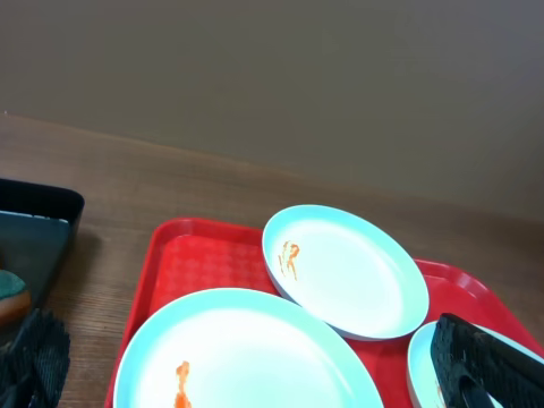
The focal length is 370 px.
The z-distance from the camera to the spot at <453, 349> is 0.088 meters.
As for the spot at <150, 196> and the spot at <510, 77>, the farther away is the spot at <510, 77>.
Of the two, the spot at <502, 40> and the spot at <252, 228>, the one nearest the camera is the spot at <252, 228>.
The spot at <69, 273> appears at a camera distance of 0.309 meters.
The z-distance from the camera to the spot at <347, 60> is 0.558 meters.
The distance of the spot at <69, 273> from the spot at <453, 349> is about 0.312 meters.
